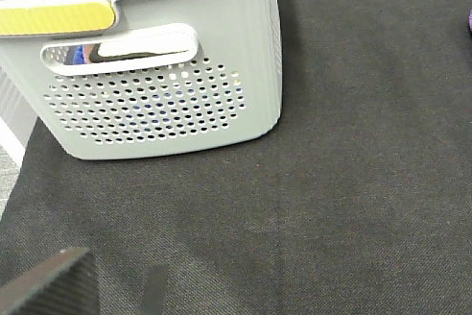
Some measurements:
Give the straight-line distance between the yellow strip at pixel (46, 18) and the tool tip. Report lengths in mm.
294 millimetres

